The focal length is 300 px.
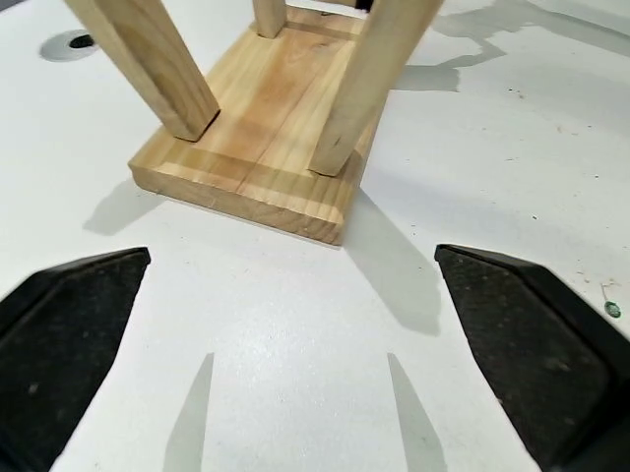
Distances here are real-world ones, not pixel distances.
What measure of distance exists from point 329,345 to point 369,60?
136 mm

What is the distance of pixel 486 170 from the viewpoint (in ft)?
0.75

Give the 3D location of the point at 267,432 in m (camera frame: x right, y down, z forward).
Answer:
(-0.020, 0.085, 0.137)

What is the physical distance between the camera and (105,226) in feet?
0.63

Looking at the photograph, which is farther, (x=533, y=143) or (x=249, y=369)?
(x=533, y=143)

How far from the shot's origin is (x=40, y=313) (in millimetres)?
58

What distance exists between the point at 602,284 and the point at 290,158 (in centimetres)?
20.6

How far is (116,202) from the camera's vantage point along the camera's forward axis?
0.20 m

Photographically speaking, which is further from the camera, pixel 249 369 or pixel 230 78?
pixel 230 78

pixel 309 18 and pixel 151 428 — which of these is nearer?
pixel 151 428

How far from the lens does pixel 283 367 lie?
0.499 feet

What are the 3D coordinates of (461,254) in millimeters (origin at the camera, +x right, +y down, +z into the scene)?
(43, 2, 86)

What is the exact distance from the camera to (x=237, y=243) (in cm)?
18.9

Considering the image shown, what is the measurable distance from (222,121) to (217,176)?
0.183 ft

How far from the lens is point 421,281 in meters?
0.18

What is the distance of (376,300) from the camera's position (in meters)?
0.17

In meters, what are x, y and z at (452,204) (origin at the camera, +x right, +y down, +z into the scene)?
(0.099, -0.031, 0.210)

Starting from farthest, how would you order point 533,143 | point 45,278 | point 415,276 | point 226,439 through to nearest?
point 533,143 > point 415,276 > point 226,439 > point 45,278

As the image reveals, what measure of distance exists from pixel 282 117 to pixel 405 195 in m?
0.11

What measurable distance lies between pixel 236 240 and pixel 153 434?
0.354 feet

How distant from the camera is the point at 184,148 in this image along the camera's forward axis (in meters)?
0.20

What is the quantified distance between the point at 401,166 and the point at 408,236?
6.6 centimetres

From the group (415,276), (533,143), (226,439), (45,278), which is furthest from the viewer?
(533,143)
